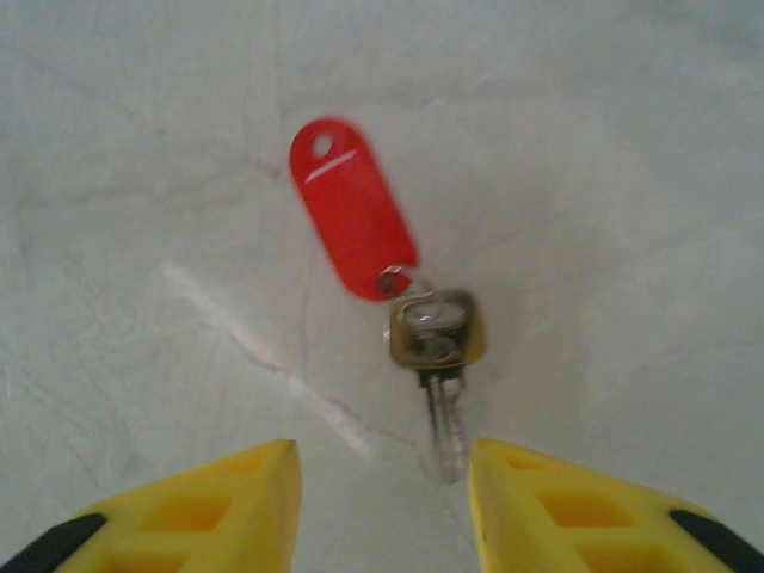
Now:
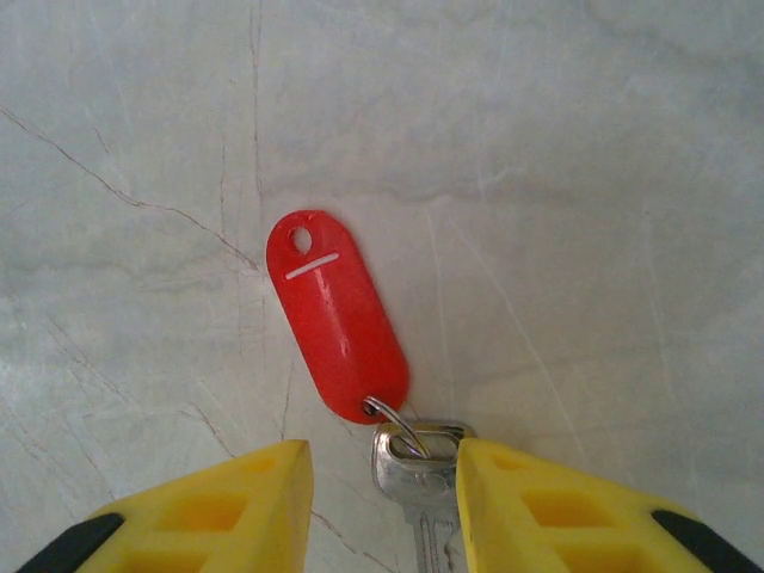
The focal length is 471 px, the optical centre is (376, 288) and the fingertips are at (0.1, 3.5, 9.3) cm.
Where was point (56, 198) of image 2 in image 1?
[76, 133]
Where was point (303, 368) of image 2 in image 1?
[322, 262]
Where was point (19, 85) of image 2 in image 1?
[41, 28]
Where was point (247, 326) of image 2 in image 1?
[268, 231]
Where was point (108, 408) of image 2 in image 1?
[123, 335]
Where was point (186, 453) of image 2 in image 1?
[206, 364]
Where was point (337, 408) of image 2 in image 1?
[355, 290]
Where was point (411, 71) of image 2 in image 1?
out of view
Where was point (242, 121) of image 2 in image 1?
[264, 48]
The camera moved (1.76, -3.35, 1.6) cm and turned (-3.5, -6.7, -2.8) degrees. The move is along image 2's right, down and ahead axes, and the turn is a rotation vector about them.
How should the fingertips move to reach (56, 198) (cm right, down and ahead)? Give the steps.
Same point in image 1: (76, 133)
Lens distortion: small
With the camera's turn undone = (76, 133) rotated by (3.5, 6.7, 2.8) degrees = (151, 99)
Parallax in y = 99 − 198 = -99 px
Pixels from centre = 99 − 288 = -189 px
Depth = (focal length × move down − pixels from centre × move ahead) ÷ parallax = (471 × (-3.35) − (-189) × 1.6) ÷ (-99) = (-1577.85 − (-302.4)) ÷ (-99) = -1275.45 ÷ (-99) = 12.9 cm
Right of the camera = (x − centre x) × depth ÷ focal length = (56 − 376) × 12.9 ÷ 471 = -8.8 cm
Down from the camera = (y − centre y) × depth ÷ focal length = (198 − 288) × 12.9 ÷ 471 = -2.5 cm
Offset = (right, down, depth) − fingertips = (-8.8, -2.5, 12.9) − (0.1, 3.5, 9.3) = (-8.9, -6.0, 3.6) cm
Would closing now pinch that exact spot? no
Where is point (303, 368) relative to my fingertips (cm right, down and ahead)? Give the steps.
Same point in image 1: (322, 262)
Lens distortion: small
With the camera's turn undone = (322, 262) rotated by (3.5, 6.7, 2.8) degrees = (379, 232)
Parallax in y = 232 − 368 = -136 px
Pixels from centre = 232 − 288 = -56 px
Depth = (focal length × move down − pixels from centre × move ahead) ÷ parallax = (471 × (-3.35) − (-56) × 1.6) ÷ (-136) = (-1577.85 − (-89.6)) ÷ (-136) = -1488.25 ÷ (-136) = 10.9 cm
Right of the camera = (x − centre x) × depth ÷ focal length = (303 − 376) × 10.9 ÷ 471 = -1.7 cm
Down from the camera = (y − centre y) × depth ÷ focal length = (368 − 288) × 10.9 ÷ 471 = 1.9 cm
Offset = (right, down, depth) − fingertips = (-1.7, 1.9, 10.9) − (0.1, 3.5, 9.3) = (-1.8, -1.6, 1.6) cm
Would closing now pinch that exact spot? no
